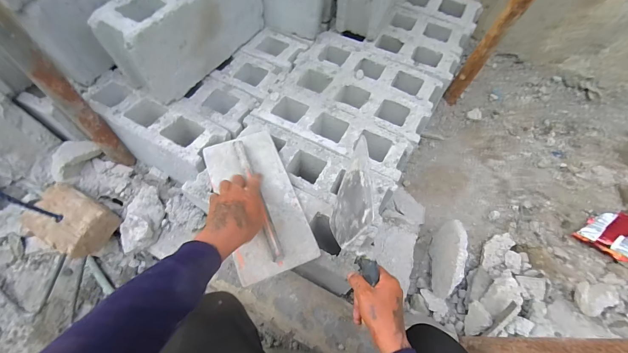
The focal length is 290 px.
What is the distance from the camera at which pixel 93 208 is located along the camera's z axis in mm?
611

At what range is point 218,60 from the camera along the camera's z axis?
76.3cm

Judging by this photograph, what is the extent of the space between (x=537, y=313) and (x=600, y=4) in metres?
0.913

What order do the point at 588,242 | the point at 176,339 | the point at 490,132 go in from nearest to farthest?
the point at 176,339, the point at 588,242, the point at 490,132

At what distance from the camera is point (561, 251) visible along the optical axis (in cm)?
78.8

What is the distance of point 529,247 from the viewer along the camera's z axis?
0.740m

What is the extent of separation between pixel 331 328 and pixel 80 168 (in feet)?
2.356

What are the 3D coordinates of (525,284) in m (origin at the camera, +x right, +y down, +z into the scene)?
(0.506, 0.257, 0.682)

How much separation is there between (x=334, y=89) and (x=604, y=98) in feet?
3.066

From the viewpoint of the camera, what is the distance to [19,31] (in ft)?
1.533

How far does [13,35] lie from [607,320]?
1327 millimetres

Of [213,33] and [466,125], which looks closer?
[213,33]

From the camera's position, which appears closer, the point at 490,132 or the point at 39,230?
the point at 39,230

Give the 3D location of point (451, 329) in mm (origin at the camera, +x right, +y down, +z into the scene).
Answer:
(291, 326, 607)

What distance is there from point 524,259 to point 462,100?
1.736 ft

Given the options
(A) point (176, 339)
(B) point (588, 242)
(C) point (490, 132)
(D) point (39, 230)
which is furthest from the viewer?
(C) point (490, 132)

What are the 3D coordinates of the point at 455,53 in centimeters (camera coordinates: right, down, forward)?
(40.8, -35.4, 82.2)

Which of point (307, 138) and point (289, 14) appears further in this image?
point (289, 14)

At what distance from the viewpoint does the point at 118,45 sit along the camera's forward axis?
573 mm

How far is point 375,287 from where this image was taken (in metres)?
0.420

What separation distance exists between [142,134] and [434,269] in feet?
2.482

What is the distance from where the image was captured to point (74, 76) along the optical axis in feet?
2.203

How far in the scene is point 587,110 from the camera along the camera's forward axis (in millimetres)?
959
